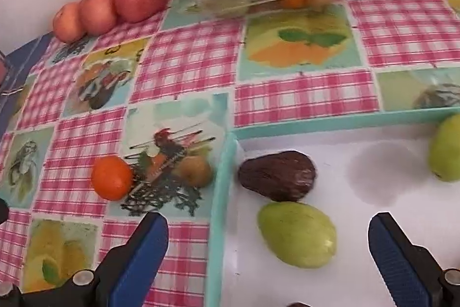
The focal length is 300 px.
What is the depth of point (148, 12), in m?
0.388
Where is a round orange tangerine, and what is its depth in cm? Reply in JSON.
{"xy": [112, 177], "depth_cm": 23.1}
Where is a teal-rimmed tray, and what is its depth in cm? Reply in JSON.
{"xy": [219, 241], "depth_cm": 18.9}
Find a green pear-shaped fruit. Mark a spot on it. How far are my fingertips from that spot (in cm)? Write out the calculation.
Where the fingertips would meet: at (268, 219), depth ≈ 12.9 cm
Green pear-shaped fruit: at (297, 234), depth ≈ 16.7 cm
Forward = object depth - fingertip depth = 16.7 - 12.9 = 3.8 cm
Right of the fingertips ≈ 1.7 cm
Down from the fingertips ≈ 2.0 cm
Distance = √(forward² + right² + down²) = √(3.8² + 1.7² + 2.0²) = 4.6 cm
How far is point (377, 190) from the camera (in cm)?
20.2
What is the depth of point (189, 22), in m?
0.369
